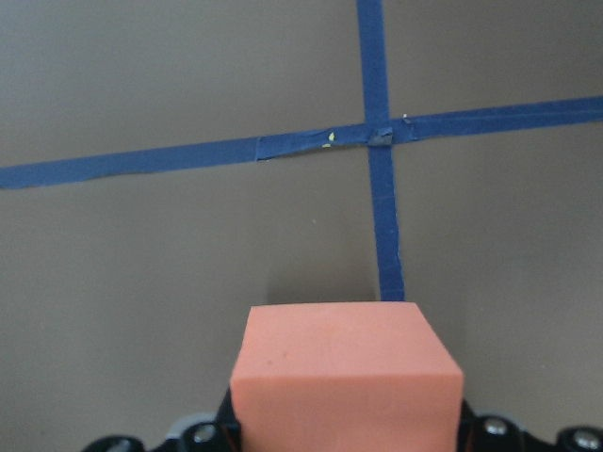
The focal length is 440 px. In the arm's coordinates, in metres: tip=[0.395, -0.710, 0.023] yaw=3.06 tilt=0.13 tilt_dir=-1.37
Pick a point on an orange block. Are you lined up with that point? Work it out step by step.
Orange block: pixel (334, 377)
Going straight down, the gripper lands at: (336, 384)
Error right in the image ≈ -0.001 m
Error up in the image ≈ 0.017 m
Image right, in the arm's axes = (cos(yaw), sin(yaw)) = (cos(3.06), sin(3.06)) = (-0.997, 0.082)
Image up, in the arm's axes = (-sin(yaw), cos(yaw)) = (-0.082, -0.997)
Move = error right × image right + error up × image up = -0.001 × (-0.997, 0.082) + 0.017 × (-0.082, -0.997) = (0.000, -0.017) m
Goal = tip + move = (0.395, -0.710) + (0.000, -0.017) = (0.395, -0.727) m
Length of the move = √(0.000² + (-0.017)²) = 0.017 m
Lined up (within 0.02 m)? 0.017 < 0.02, so yes
